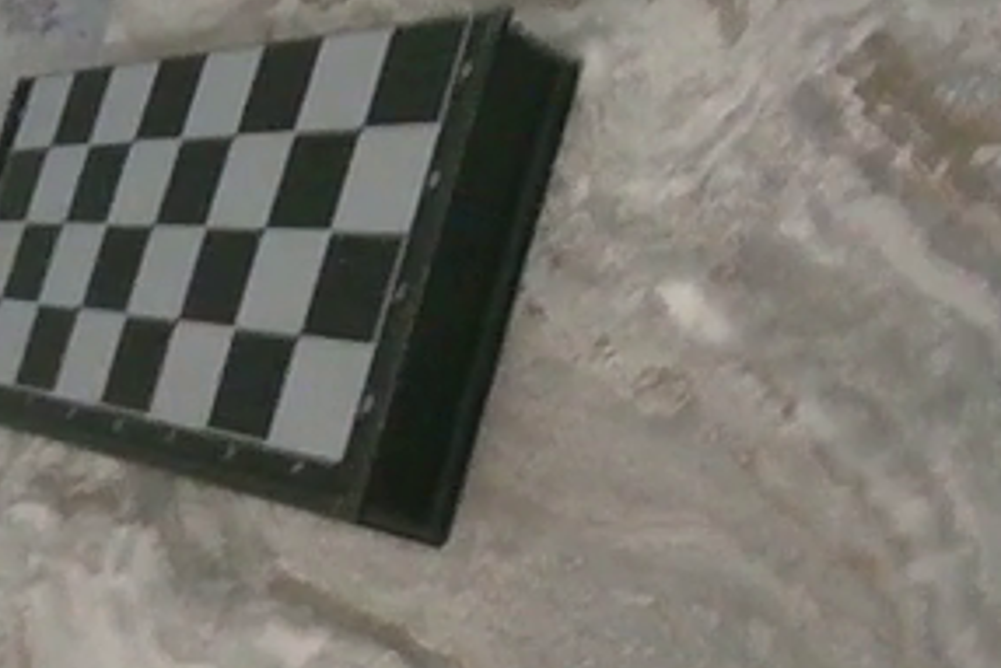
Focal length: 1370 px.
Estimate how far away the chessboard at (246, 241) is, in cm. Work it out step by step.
Actual size: about 17.6 cm
Opposite edges: (182, 470), (303, 39)
Size in the image = sqrt((303 - 182)^2 + (470 - 39)^2) = 448 px
Depth = focal length * actual size / size in the image = 1370 * 17.6 / 448 = 53.8 cm
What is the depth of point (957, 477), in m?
0.34
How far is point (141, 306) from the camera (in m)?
0.57
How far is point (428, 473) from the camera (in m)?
0.46
